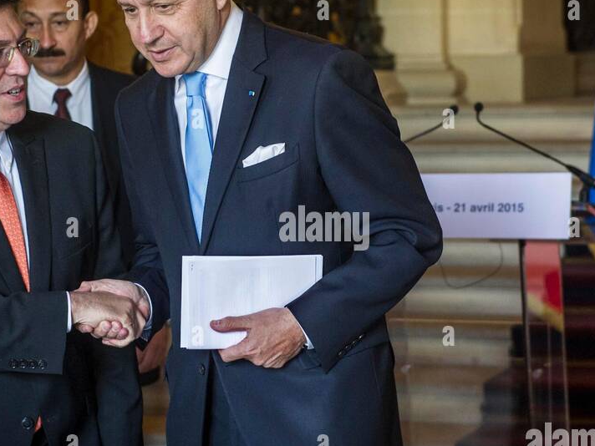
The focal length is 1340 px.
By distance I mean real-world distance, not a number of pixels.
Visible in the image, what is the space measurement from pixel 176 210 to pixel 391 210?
45 centimetres

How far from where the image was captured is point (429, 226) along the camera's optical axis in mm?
2596

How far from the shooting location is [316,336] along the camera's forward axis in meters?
2.55

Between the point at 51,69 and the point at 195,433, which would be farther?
the point at 51,69

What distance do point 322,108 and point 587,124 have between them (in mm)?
4763

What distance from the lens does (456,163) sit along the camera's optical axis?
706cm

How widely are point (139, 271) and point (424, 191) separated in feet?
2.23

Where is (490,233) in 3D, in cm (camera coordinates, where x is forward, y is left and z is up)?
(433, -63, -3)

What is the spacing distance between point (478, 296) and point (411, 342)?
2.01 m

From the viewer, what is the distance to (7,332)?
264cm

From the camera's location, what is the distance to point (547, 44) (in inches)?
324

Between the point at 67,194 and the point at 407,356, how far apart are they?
63.0 inches

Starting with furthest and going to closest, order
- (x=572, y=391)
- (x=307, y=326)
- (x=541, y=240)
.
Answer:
(x=572, y=391), (x=541, y=240), (x=307, y=326)

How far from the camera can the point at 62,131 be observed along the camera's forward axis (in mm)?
2957

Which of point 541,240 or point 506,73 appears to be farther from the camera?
point 506,73

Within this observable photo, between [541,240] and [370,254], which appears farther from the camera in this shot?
[541,240]

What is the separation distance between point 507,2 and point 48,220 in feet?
17.9

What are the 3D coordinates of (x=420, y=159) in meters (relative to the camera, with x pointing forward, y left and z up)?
(7.12, -0.66, 0.34)

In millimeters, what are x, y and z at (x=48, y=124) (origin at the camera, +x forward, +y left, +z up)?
(2960, 546, 215)

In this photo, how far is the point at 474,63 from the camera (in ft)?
25.8

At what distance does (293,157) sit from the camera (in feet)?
8.59

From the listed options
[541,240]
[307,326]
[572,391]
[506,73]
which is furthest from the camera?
[506,73]

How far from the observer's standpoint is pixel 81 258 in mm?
2880
